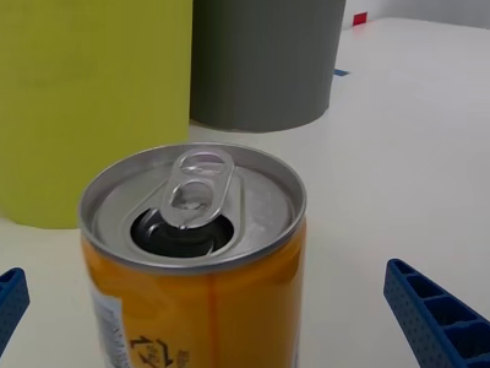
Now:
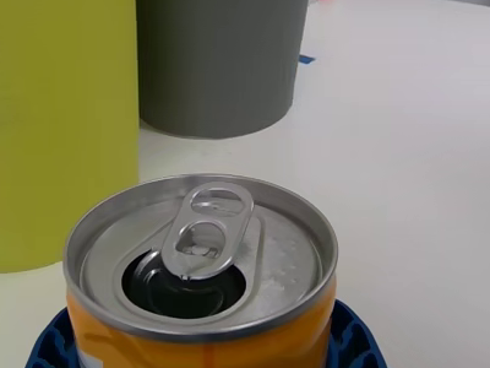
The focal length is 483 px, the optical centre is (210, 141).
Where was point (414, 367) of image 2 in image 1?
hidden
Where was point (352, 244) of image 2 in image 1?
[383, 218]
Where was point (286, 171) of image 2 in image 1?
[320, 160]
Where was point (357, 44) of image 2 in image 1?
[389, 62]
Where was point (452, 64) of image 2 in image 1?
[483, 80]
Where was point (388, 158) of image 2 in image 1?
[419, 152]
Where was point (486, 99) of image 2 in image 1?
out of view
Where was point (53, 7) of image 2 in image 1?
out of view
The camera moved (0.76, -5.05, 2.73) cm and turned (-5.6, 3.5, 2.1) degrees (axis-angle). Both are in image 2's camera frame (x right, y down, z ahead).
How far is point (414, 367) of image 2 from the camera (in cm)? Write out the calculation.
In image 1: hidden, so can't triangulate
Depth by eye ≈ 23.5 cm
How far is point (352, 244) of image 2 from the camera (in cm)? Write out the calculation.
In image 1: (383, 218)
Lens distortion: small
Corrected for the turn = (383, 218) rotated by (5.6, -3.5, -2.1) degrees = (351, 164)
Parallax in y = 164 - 244 = -80 px
Pixels from centre = 164 - 141 = 23 px
Depth = (focal length · move down - pixels from centre · move ahead) / parallax = (483 · (-5.05) - 23 · 2.73) / (-80) = (-2439.15 - 62.79) / (-80) = -2501.94 / (-80) = 31.3 cm
